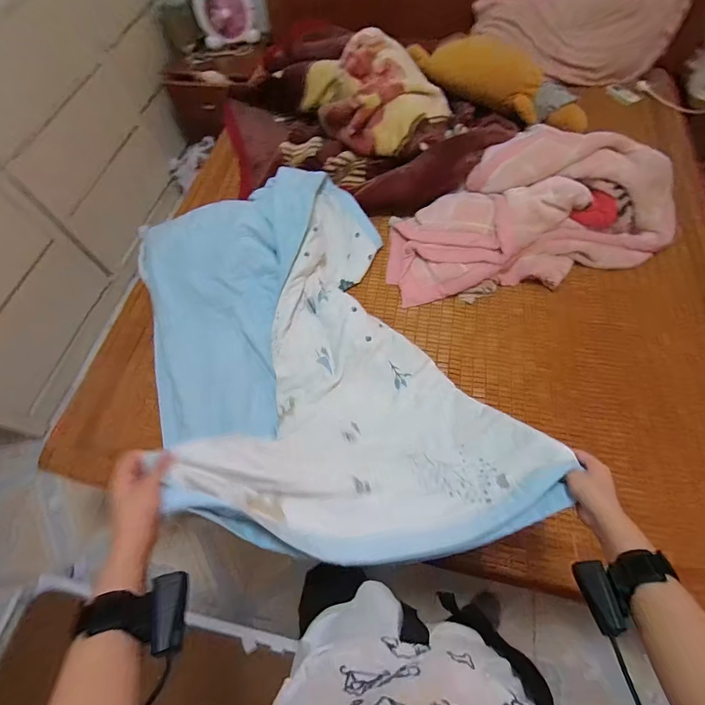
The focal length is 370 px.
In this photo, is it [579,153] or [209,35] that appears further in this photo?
[209,35]

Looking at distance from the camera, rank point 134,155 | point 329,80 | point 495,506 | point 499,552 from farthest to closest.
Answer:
point 134,155
point 329,80
point 499,552
point 495,506

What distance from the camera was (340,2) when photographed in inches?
63.31

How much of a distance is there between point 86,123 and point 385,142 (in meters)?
1.219

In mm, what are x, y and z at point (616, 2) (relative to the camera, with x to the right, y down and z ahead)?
(998, -1322, 1399)

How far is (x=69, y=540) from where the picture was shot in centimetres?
114.9

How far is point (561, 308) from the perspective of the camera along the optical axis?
3.297 feet

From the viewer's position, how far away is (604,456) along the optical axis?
2.790 feet

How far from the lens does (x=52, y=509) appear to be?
1.203 metres

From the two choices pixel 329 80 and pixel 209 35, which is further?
pixel 209 35

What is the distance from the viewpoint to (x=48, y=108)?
4.379 feet

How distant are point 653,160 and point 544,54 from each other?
91.0 cm

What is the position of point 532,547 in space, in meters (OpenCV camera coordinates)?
(0.379, 0.409, 0.779)

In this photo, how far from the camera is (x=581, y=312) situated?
100.5cm

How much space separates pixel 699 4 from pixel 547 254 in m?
1.359

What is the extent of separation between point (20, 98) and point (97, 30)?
18.63 inches

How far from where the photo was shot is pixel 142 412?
96.2 cm

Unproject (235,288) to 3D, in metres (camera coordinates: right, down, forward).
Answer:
(-0.316, -0.172, 1.002)

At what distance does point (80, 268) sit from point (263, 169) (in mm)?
814

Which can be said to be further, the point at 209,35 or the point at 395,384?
the point at 209,35

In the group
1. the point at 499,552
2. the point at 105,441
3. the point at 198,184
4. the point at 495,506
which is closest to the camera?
the point at 495,506

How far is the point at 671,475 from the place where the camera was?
2.773ft

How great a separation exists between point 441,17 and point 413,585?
83.59 inches
